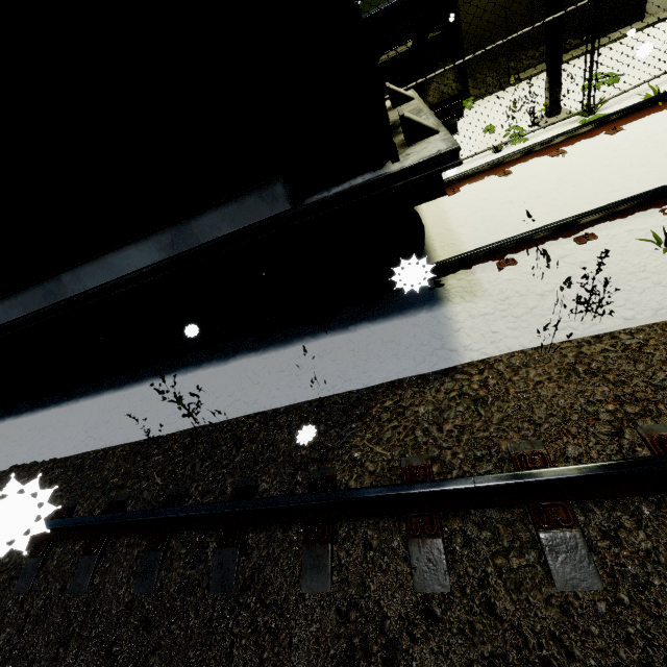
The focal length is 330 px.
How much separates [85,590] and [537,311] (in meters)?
4.46

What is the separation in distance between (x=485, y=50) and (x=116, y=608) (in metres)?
7.75

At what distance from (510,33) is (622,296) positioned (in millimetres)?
8812

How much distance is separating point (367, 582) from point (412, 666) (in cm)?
42

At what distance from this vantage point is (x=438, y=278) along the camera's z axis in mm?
3672

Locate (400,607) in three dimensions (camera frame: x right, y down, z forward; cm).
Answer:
(38, 153, 186)

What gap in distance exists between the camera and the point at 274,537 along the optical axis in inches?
94.8

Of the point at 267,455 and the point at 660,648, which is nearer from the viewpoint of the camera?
the point at 660,648

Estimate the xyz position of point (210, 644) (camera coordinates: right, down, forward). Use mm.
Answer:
(-777, 1957, 2098)

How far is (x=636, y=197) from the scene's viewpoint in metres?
3.13

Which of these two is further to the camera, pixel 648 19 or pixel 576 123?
pixel 648 19

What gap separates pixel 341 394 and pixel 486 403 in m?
1.30

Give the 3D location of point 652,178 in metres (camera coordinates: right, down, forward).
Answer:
(3.35, -1.62, 3.49)

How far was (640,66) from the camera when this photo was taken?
6121 millimetres

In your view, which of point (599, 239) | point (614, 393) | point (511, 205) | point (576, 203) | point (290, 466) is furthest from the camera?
point (511, 205)

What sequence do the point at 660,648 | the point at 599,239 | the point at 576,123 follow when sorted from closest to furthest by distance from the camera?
the point at 660,648
the point at 599,239
the point at 576,123

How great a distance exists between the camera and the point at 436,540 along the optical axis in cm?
198

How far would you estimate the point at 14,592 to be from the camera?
297 centimetres

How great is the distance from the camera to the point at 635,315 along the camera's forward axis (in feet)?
8.60

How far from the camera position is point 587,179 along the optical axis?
395 centimetres

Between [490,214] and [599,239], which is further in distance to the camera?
[490,214]

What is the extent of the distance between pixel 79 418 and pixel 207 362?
2.10m

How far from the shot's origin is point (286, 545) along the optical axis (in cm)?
234
